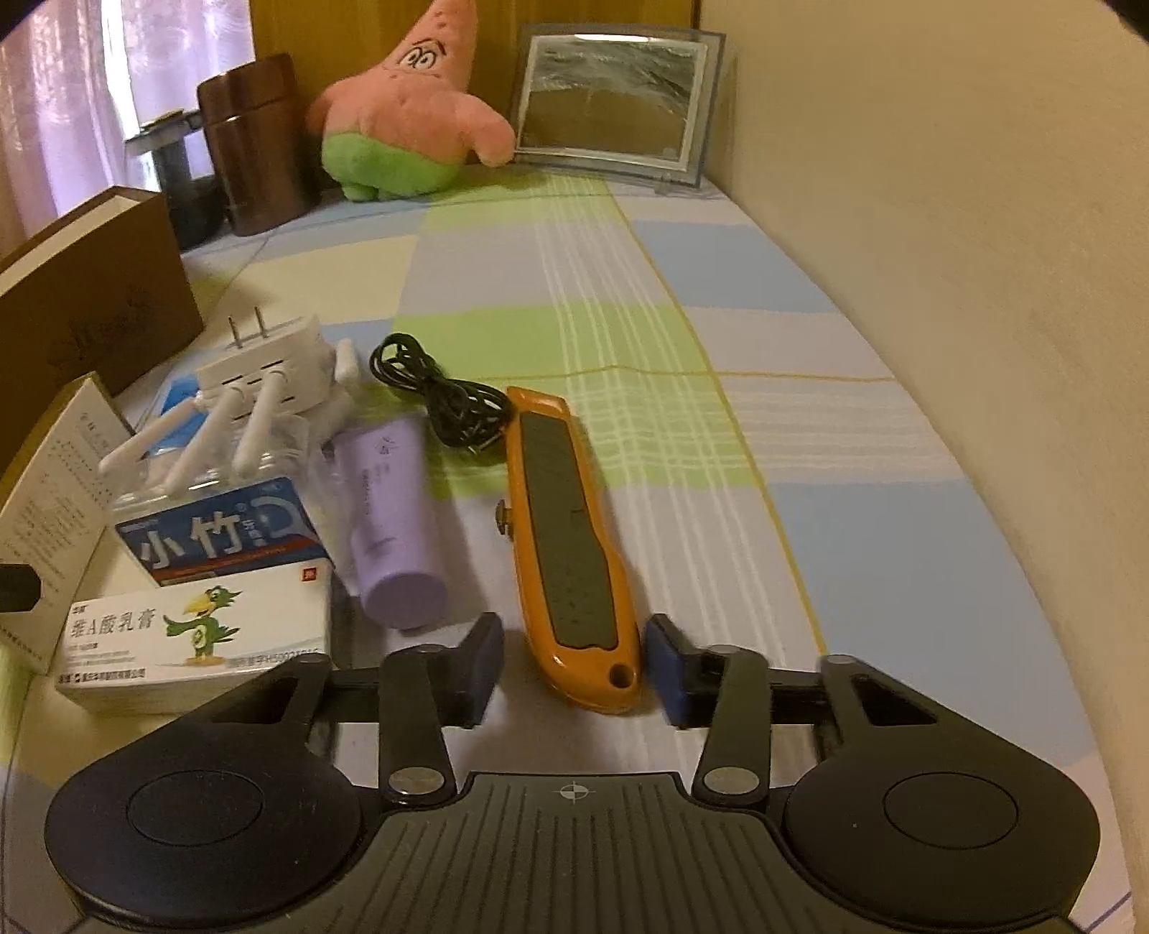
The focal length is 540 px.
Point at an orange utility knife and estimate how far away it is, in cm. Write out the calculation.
Location: (568, 554)
Edge pixels: (515, 563), (609, 537)
Span in pixels = sqrt((609 - 515)**2 + (563 - 537)**2) = 98 px
Actual span ~ 3.2 cm
Distance from the camera = focal length * actual span / span in pixels = 540 * 3.2 / 98 = 17.6 cm
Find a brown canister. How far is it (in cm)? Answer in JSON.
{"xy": [256, 144], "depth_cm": 38.5}
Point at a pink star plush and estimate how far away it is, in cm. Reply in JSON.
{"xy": [410, 123], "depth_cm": 38.5}
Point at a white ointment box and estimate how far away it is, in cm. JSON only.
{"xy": [194, 640], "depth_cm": 13.8}
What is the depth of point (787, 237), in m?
0.375
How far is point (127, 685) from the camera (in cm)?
12.6
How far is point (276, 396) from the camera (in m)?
0.168
